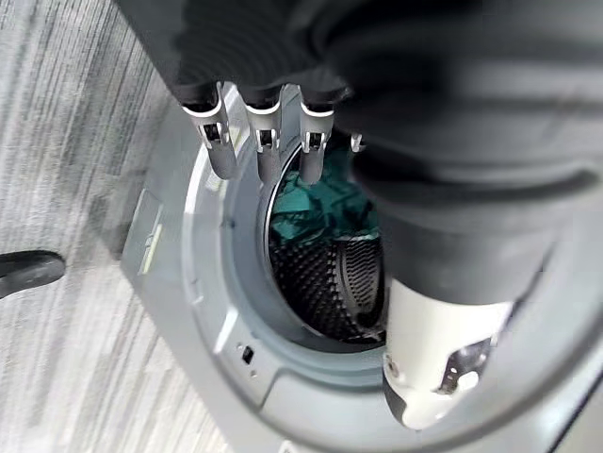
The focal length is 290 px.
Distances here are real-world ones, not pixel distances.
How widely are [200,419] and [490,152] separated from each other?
44.28 inches

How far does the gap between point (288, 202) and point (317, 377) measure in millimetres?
273

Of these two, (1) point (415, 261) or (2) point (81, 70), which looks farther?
(2) point (81, 70)

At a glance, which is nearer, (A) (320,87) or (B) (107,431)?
(A) (320,87)

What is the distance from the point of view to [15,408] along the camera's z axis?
556 mm

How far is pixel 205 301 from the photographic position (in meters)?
0.399

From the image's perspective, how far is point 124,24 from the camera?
0.459m

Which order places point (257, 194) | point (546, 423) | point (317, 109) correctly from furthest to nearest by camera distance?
point (257, 194)
point (546, 423)
point (317, 109)

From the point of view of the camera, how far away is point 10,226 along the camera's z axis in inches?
17.95

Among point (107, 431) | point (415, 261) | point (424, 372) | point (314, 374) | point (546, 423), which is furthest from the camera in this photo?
point (107, 431)

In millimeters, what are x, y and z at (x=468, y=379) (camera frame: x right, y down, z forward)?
(46, 39, 84)

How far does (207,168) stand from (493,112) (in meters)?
0.432

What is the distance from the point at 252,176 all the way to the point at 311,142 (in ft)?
0.908

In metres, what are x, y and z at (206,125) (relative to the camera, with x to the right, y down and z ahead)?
(-0.048, -0.056, 0.139)

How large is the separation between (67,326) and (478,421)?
0.686m

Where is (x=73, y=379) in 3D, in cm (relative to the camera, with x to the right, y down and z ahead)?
(-49.2, 28.7, 61.4)

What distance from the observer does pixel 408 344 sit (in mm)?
84

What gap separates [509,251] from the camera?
0.187 feet

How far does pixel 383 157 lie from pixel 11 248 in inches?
25.15

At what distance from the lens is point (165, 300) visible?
1.504 ft

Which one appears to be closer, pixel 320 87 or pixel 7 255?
pixel 320 87

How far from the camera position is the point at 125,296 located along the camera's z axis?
621 mm

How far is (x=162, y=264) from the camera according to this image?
1.549 feet
